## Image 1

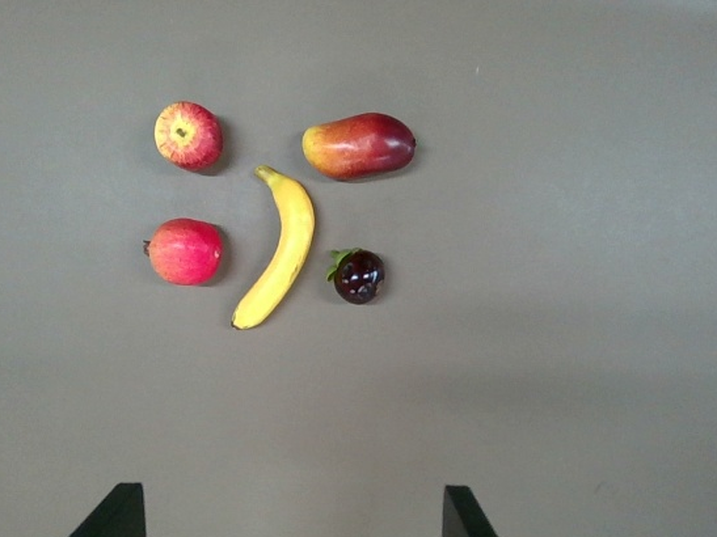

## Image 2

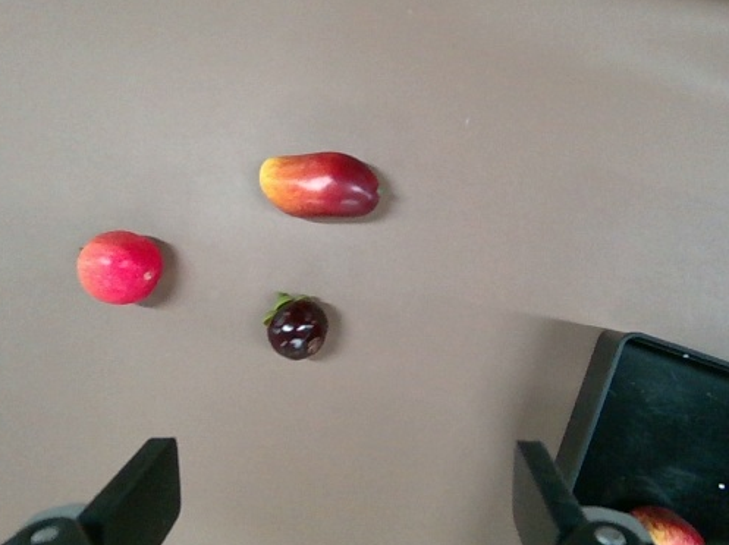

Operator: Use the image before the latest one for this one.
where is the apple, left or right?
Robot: left
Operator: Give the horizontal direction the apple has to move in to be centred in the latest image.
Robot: left
